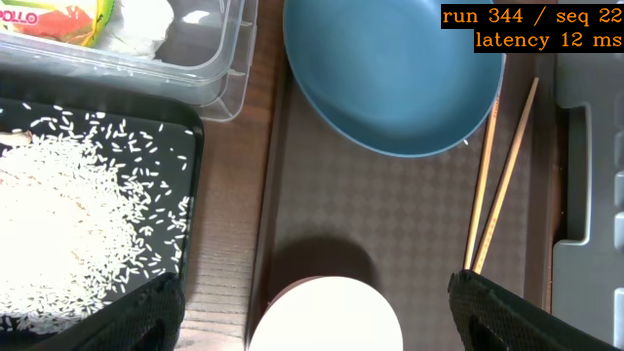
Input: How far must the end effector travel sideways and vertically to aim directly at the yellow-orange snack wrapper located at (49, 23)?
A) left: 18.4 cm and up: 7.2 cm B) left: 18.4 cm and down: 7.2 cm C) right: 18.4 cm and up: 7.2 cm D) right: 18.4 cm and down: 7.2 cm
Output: A
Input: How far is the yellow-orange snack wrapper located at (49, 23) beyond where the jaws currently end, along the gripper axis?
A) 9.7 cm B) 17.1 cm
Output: B
